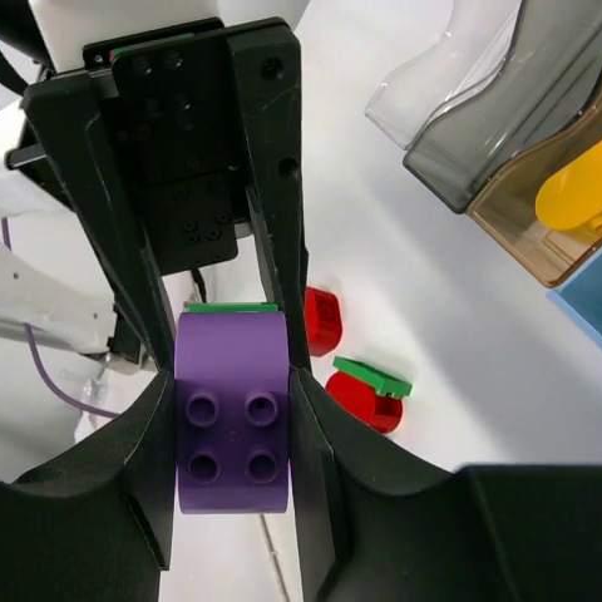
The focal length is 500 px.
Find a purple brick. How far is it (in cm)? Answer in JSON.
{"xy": [232, 433], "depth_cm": 13.4}
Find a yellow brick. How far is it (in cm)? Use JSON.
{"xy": [592, 193], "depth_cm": 27.0}
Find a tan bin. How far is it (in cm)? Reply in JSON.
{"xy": [536, 240], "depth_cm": 32.6}
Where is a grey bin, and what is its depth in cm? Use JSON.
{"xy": [485, 139], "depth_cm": 37.0}
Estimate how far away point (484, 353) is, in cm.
34.2
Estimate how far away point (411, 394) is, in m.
0.39
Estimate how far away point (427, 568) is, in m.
0.05
